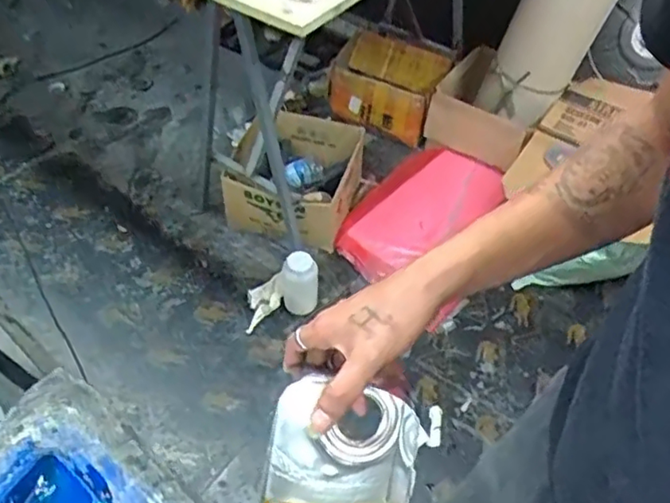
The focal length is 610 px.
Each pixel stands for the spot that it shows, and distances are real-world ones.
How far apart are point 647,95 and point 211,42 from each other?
4.144 ft

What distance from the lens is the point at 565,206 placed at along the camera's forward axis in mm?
442

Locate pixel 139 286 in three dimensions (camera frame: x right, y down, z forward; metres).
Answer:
(-0.558, 0.099, 1.731)

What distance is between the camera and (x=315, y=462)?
50.6cm

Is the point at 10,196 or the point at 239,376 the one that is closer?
the point at 239,376

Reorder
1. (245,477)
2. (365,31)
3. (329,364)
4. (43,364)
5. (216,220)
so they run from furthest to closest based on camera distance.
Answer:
(365,31)
(216,220)
(43,364)
(245,477)
(329,364)

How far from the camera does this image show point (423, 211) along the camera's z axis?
1.764 meters

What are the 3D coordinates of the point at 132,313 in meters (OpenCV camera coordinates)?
(-0.559, 0.170, 1.671)

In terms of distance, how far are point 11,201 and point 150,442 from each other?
1086 mm

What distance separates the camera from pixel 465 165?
71.13 inches

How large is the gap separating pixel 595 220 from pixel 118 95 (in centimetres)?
211.6

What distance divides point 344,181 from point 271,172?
0.683ft

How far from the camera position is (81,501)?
1.843 ft

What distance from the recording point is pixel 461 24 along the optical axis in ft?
6.551

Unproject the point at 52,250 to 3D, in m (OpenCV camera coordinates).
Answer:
(-0.869, -0.004, 1.865)

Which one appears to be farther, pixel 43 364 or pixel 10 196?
pixel 10 196

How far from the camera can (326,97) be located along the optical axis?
2.035 meters

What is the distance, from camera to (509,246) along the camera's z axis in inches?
17.38

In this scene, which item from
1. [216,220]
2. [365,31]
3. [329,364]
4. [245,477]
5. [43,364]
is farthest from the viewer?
[365,31]

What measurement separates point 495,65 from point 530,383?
3.016 feet

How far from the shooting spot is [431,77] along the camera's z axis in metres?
2.063

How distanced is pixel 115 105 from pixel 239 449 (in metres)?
1.375

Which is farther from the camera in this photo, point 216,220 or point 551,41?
point 216,220
